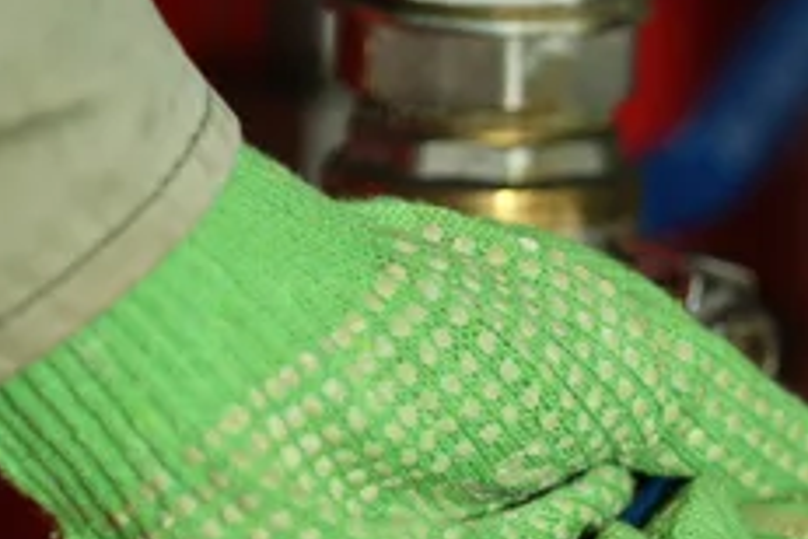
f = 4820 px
From end to end, how long is the knitted cuff? Measure in centimeters.

7.1

What's the depth to the green knitted glove? Measure in centimeters.

81.5

